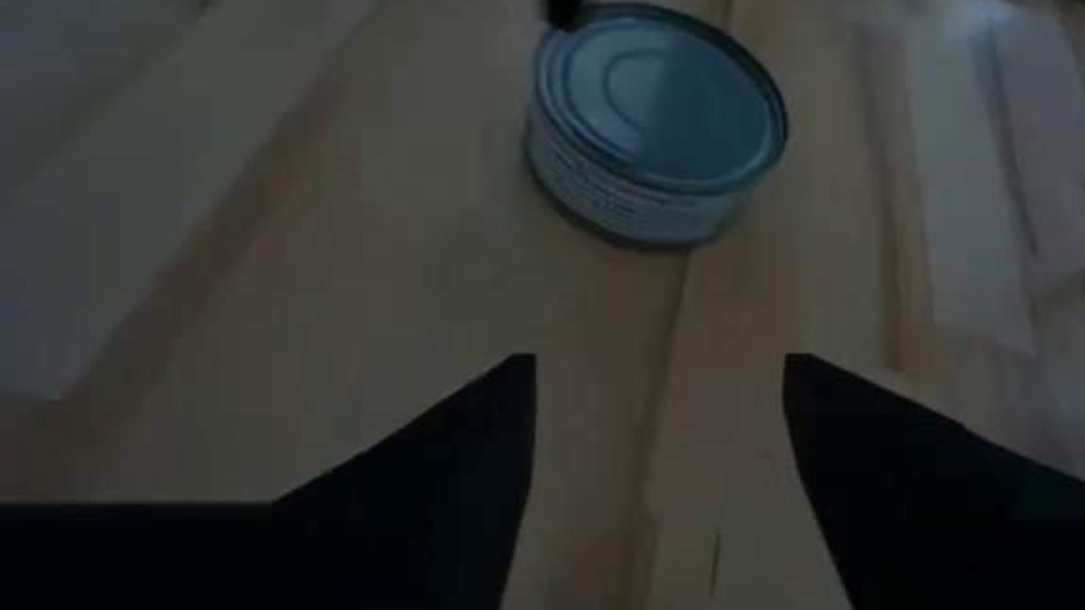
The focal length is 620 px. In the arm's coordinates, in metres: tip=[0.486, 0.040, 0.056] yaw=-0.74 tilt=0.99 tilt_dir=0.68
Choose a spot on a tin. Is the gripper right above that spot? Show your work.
Tin: at (655, 119)
Going straight down, the gripper lands at: (594, 479)
Offset right in the picture ≈ 0.011 m
Offset up in the picture ≈ 0.102 m
Picture right, in the arm's axes = (cos(yaw), sin(yaw)) = (cos(-0.74), sin(-0.74)) = (0.738, -0.674)
Picture up, in the arm's axes = (-sin(yaw), cos(yaw)) = (0.674, 0.738)
Move = offset right × picture right + offset up × picture up = 0.011 × (0.738, -0.674) + 0.102 × (0.674, 0.738) = (0.077, 0.068) m
Goal = tip + move = (0.486, 0.040) + (0.077, 0.068) = (0.563, 0.108) m
Distance to move = √(0.077² + 0.068²) = 0.103 m
Lined up (within 0.02 m)? 0.103 ≥ 0.02, so no
